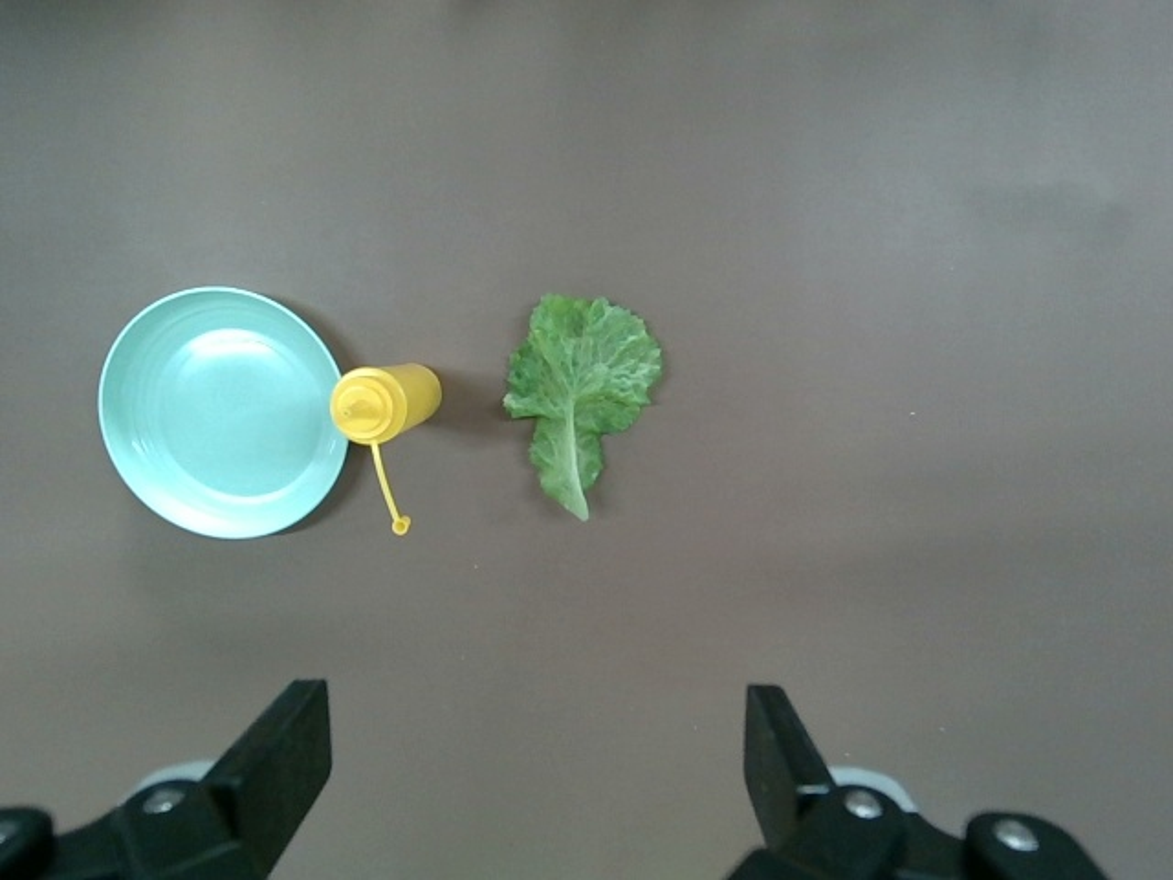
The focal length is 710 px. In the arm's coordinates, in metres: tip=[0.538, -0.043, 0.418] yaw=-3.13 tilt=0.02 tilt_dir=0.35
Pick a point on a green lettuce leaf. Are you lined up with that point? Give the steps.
Green lettuce leaf: pixel (583, 371)
Spot straight below the gripper: (582, 456)
Error right in the image ≈ 0.002 m
Error up in the image ≈ 0.067 m
Image right, in the arm's axes = (cos(yaw), sin(yaw)) = (cos(-3.13), sin(-3.13)) = (-1.000, -0.012)
Image up, in the arm's axes = (-sin(yaw), cos(yaw)) = (0.012, -1.000)
Move = error right × image right + error up × image up = 0.002 × (-1.000, -0.012) + 0.067 × (0.012, -1.000) = (-0.001, -0.067) m
Goal = tip + move = (0.538, -0.043) + (-0.001, -0.067) = (0.537, -0.110) m
Length of the move = √((-0.001)² + (-0.067)²) = 0.067 m
Lined up (within 0.02 m)? 0.067 ≥ 0.02, so no
